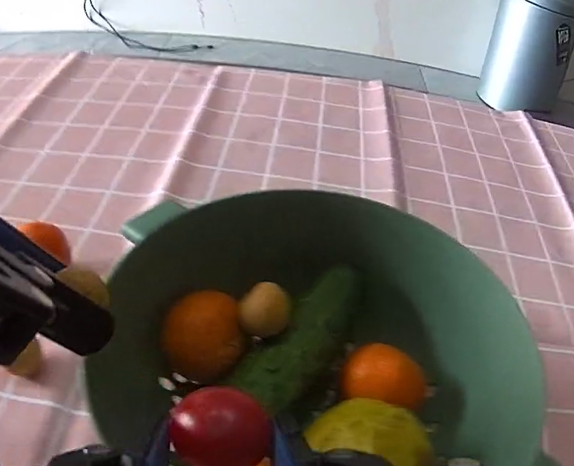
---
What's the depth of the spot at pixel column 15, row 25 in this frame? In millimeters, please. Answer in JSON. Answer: {"value_mm": 1669}
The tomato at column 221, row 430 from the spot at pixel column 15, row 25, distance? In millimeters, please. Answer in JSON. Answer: {"value_mm": 1952}
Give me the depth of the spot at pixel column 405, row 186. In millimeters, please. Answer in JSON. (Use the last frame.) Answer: {"value_mm": 452}
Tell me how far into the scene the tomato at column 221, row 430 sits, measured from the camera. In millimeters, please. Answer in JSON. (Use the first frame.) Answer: {"value_mm": 128}
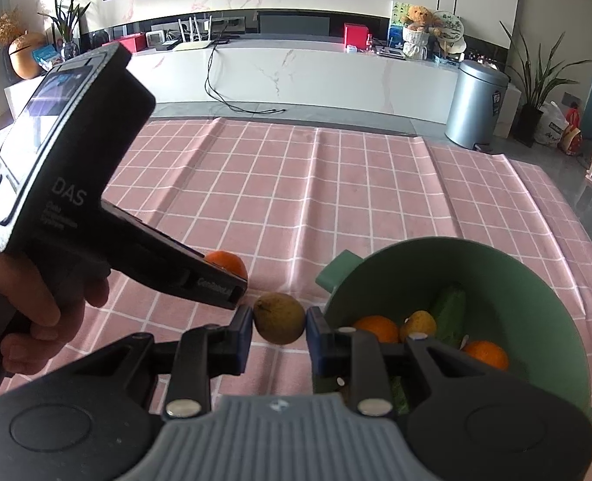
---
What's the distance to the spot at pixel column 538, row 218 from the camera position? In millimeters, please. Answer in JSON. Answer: {"value_mm": 376}
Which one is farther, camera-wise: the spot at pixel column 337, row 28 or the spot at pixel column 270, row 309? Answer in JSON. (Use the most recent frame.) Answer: {"value": "spot at pixel column 337, row 28"}
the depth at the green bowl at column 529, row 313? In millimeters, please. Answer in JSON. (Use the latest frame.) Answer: {"value_mm": 204}
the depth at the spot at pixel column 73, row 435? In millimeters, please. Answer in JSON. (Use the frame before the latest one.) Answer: {"value_mm": 254}
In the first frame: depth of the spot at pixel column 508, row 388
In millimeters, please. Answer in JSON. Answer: {"value_mm": 234}
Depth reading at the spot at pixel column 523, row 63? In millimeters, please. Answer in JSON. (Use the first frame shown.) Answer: {"value_mm": 1406}
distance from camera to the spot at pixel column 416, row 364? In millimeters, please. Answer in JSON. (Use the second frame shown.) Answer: {"value_mm": 77}
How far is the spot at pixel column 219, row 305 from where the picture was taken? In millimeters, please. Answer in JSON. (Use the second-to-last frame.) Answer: {"value_mm": 267}
